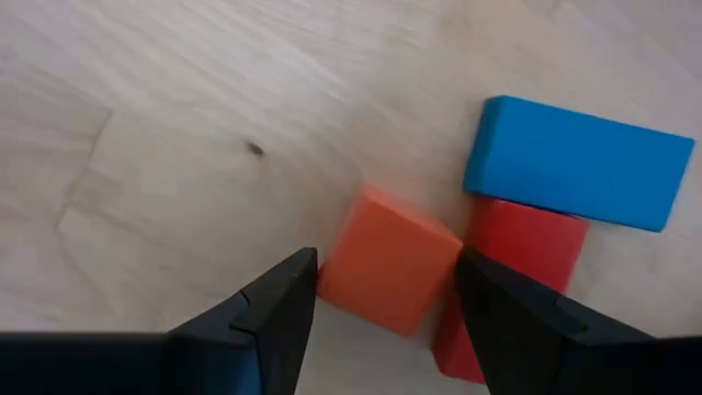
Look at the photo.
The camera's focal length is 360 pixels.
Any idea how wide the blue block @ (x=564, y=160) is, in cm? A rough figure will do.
3
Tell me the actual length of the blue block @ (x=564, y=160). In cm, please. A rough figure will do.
6
